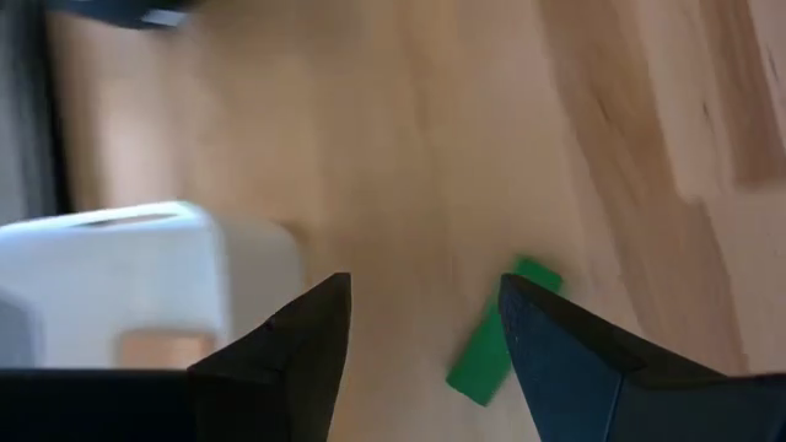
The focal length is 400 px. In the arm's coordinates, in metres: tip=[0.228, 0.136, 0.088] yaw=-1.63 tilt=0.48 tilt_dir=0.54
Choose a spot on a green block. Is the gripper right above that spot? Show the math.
Green block: pixel (482, 367)
Where the gripper would land: (471, 268)
Gap right in the image ≈ 0.006 m
Gap up in the image ≈ -0.047 m
Image right, in the arm's axes = (cos(yaw), sin(yaw)) = (cos(-1.63), sin(-1.63)) = (-0.059, -0.998)
Image up, in the arm's axes = (-sin(yaw), cos(yaw)) = (0.998, -0.059)
Move = gap right × image right + gap up × image up = 0.006 × (-0.059, -0.998) + (-0.047) × (0.998, -0.059) = (-0.047, -0.003) m
Goal = tip + move = (0.228, 0.136) + (-0.047, -0.003) = (0.181, 0.133) m
Length of the move = √((-0.047)² + (-0.003)²) = 0.047 m
Lined up (within 0.02 m)? 0.047 ≥ 0.02, so no
